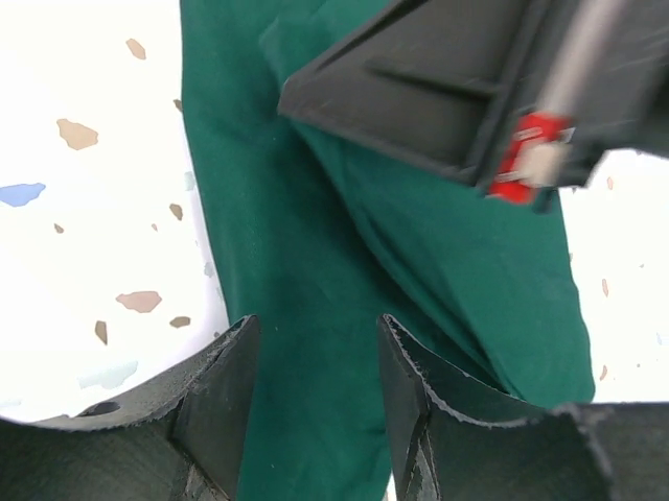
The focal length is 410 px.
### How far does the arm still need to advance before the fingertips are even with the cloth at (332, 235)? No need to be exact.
Around 8 cm to go.

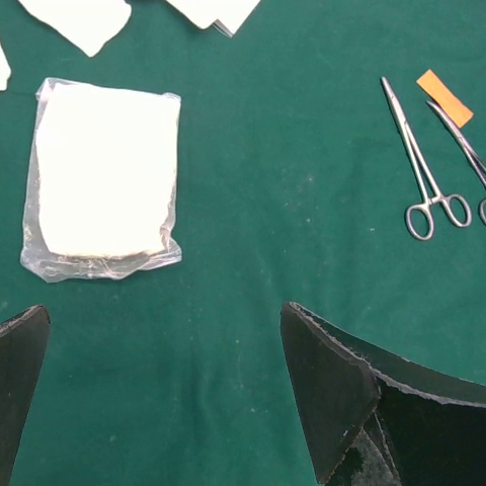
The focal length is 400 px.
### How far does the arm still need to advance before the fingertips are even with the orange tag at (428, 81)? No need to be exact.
Around 26 cm to go.

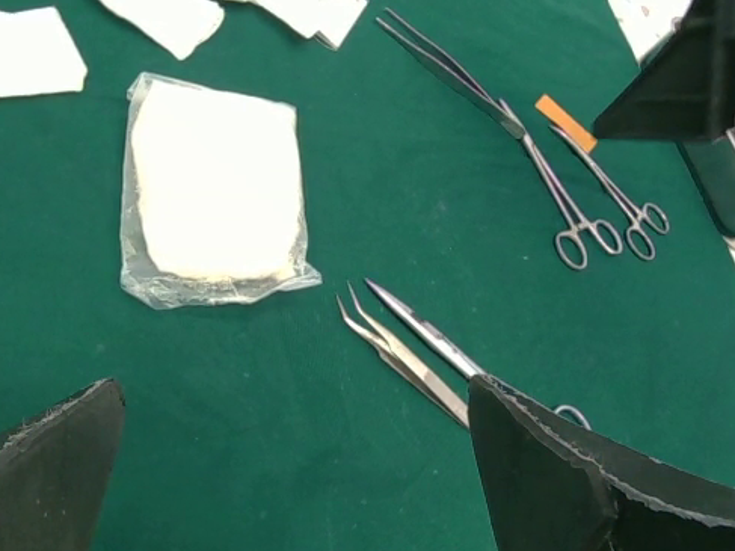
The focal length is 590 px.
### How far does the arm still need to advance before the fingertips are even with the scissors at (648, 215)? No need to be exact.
Around 27 cm to go.

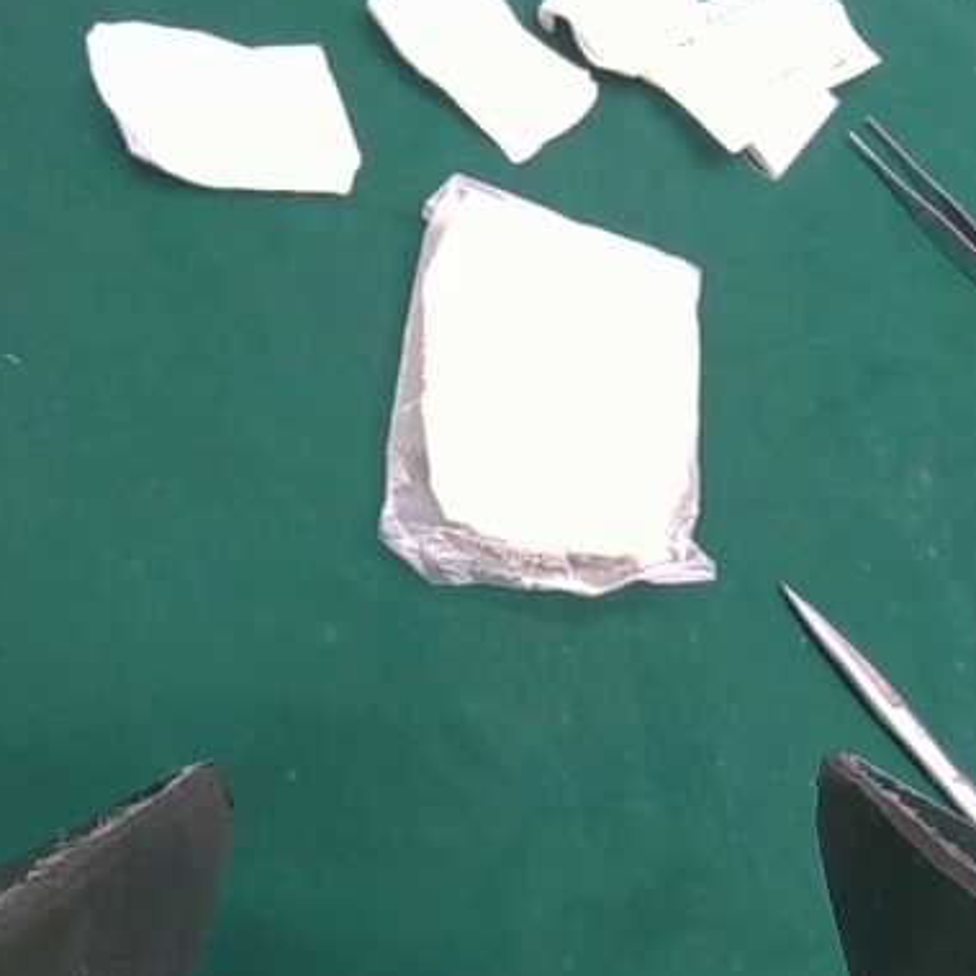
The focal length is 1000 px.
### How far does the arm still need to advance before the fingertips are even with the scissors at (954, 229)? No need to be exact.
Around 30 cm to go.

